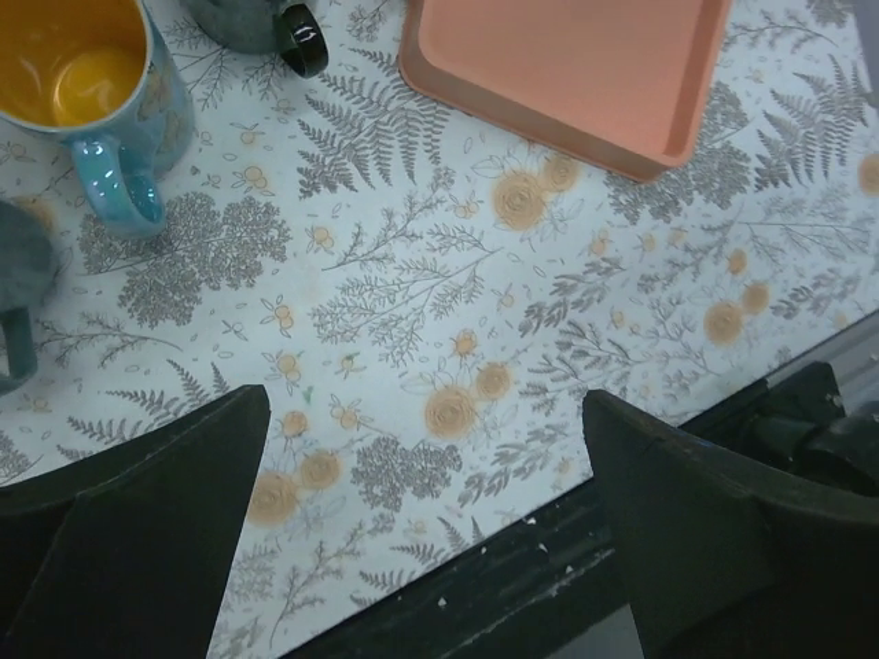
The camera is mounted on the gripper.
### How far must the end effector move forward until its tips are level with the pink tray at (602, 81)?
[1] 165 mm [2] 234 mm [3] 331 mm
3

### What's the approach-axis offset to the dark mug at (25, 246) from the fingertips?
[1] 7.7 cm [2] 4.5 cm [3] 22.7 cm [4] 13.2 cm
4

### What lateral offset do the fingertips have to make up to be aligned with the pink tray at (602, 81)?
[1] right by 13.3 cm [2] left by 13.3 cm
1

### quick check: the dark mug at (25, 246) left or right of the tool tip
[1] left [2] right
1

